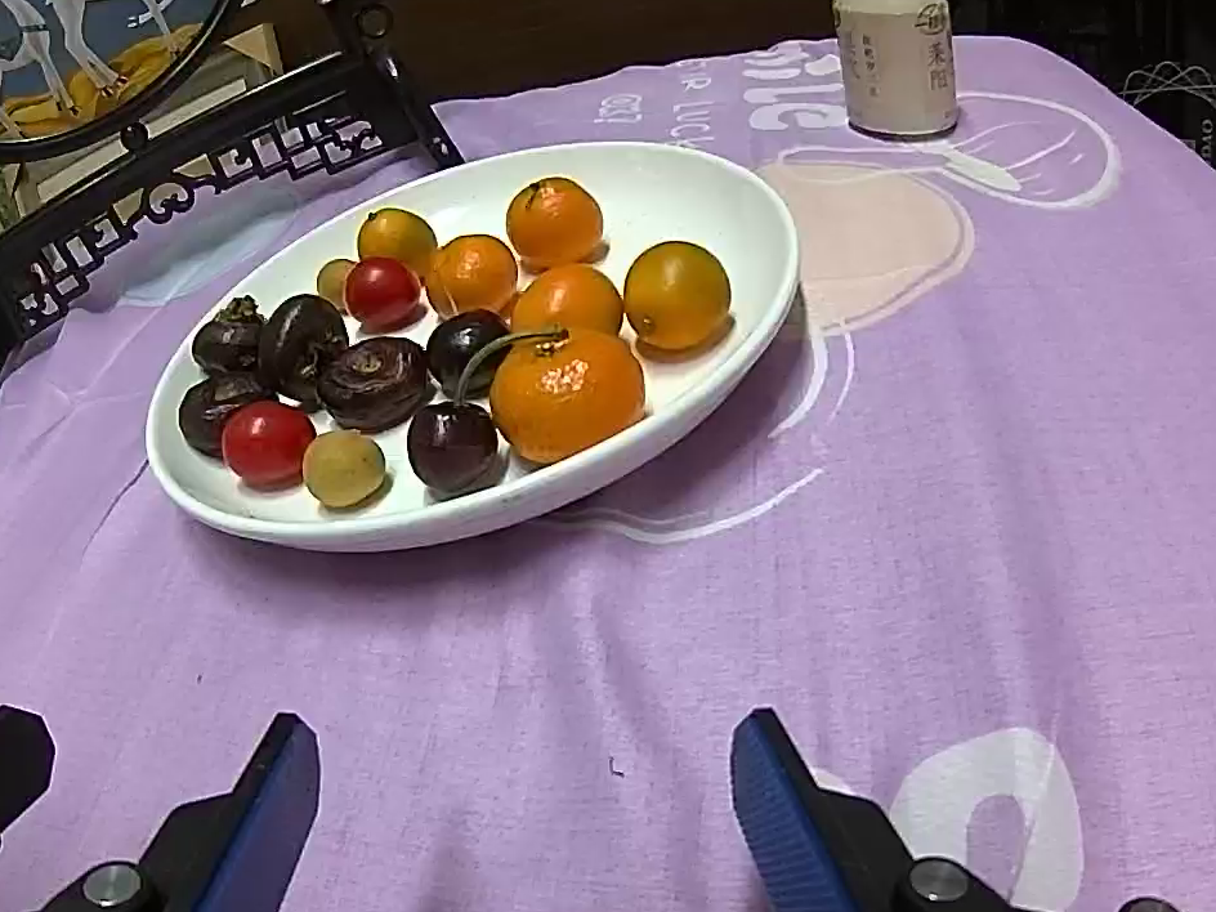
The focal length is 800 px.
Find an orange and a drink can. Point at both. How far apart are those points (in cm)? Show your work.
Orange: at (566, 394), depth ~ 21.5 cm
Drink can: at (895, 40), depth ~ 31.6 cm
Offset in the image plane ~ 27.4 cm
Depth offset = 31.6 - 21.5 = 10.1 cm
Total distance = sqrt(offset in the image plane**2 + depth offset**2) = sqrt(27.4**2 + 10.1**2) = 29.2 cm
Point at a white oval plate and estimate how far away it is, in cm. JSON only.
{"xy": [658, 191], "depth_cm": 32.9}
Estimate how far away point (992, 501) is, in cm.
18.7
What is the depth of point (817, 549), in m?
0.199
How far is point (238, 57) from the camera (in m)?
1.013
